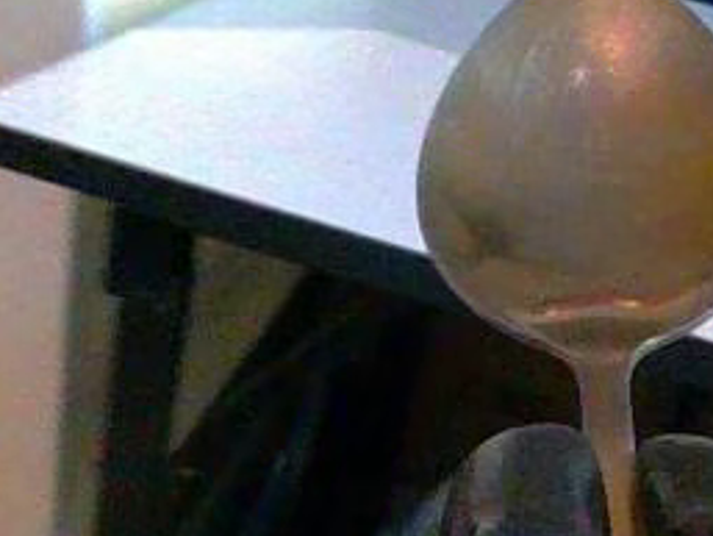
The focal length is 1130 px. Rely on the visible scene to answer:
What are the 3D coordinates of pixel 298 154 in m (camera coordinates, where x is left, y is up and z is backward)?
(0.021, 0.042, -0.437)

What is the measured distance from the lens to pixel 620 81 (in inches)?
5.01

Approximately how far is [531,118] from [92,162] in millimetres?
295

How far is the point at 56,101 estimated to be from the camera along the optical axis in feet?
1.417

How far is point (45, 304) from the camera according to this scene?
0.573 metres

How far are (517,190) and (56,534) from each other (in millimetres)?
564

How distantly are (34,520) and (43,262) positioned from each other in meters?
0.159

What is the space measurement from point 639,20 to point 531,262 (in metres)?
0.032

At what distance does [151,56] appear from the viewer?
1.629ft

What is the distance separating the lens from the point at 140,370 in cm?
48.2

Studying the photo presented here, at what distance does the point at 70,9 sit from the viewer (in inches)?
20.14

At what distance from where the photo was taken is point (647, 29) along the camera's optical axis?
0.428 ft

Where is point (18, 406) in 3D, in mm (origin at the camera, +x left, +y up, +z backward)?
(172, -73, -604)

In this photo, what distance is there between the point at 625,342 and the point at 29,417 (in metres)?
0.526

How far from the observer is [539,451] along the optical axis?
0.305 feet

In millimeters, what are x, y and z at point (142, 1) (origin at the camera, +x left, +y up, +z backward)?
(95, 120, -547)

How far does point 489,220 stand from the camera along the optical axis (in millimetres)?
127

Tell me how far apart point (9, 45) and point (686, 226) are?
0.452m
